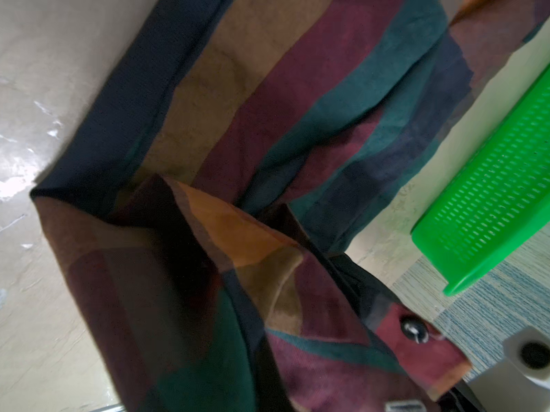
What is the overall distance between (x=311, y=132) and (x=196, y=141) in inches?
3.00

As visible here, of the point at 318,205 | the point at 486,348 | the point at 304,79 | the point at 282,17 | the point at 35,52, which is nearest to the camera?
the point at 35,52

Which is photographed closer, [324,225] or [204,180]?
[204,180]

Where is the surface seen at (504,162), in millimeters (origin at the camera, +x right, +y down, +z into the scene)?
(308, -56, 360)

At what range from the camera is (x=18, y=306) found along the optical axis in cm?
12.6

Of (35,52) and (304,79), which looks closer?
(35,52)

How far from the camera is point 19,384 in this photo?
0.528 ft

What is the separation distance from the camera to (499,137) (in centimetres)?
36.8

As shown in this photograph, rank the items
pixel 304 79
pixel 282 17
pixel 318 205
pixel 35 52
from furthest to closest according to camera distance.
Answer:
pixel 318 205 → pixel 304 79 → pixel 282 17 → pixel 35 52

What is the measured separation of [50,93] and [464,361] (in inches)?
10.12

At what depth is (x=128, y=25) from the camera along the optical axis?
8.7 centimetres

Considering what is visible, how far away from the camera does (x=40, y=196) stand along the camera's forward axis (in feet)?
0.32

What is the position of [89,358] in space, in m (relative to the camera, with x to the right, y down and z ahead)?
(-0.165, 0.128, 0.188)

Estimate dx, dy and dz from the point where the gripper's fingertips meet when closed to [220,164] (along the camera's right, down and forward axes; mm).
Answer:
(-20, -72, 43)

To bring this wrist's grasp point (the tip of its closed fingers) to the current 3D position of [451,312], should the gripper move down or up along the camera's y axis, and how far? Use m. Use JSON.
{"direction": "down", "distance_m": 0.187}

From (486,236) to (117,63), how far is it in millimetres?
464

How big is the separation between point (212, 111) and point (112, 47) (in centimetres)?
5.0

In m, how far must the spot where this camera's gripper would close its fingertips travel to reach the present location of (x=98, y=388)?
0.25

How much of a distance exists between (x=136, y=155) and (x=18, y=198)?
0.06 metres

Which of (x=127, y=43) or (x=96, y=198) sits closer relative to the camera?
(x=127, y=43)

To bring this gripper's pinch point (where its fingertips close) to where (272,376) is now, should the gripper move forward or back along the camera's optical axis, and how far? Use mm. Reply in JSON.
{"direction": "back", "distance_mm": 26}

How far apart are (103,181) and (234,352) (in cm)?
10.4

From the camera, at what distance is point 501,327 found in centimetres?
56.9

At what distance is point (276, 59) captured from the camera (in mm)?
121

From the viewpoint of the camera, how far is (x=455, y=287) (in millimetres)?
392

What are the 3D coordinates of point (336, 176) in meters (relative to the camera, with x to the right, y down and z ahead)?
(0.049, -0.023, 0.197)

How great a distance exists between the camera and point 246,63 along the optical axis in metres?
0.12
